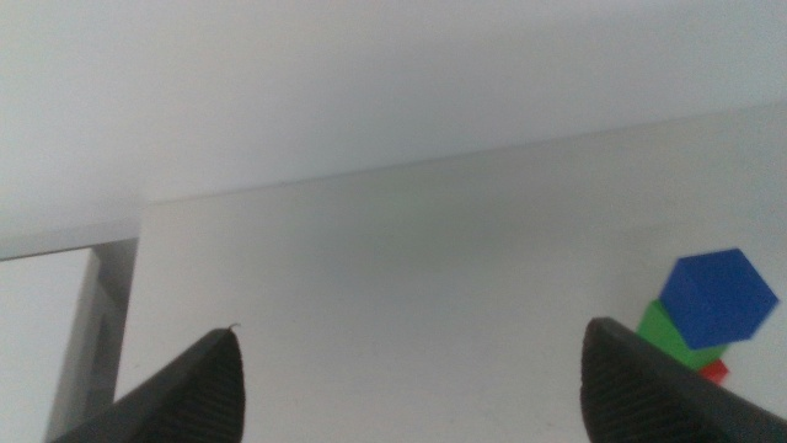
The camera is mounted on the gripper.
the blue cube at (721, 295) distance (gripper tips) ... 35.7 cm.
